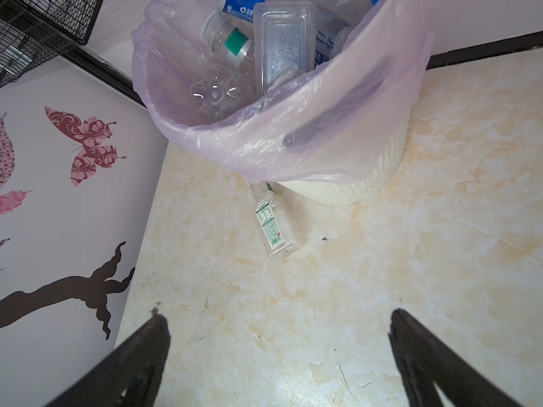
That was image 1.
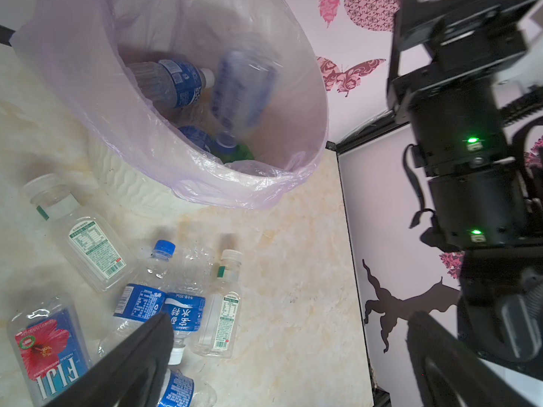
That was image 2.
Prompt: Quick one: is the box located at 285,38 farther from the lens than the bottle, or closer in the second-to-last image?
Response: closer

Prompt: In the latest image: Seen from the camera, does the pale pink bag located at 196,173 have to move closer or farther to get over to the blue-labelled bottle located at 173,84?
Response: farther

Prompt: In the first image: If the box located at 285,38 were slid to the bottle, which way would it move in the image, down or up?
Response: down

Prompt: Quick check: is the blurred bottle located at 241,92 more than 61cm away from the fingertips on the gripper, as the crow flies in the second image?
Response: No.

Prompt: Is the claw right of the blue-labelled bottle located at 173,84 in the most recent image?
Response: Yes.

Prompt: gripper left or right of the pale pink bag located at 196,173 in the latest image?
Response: right

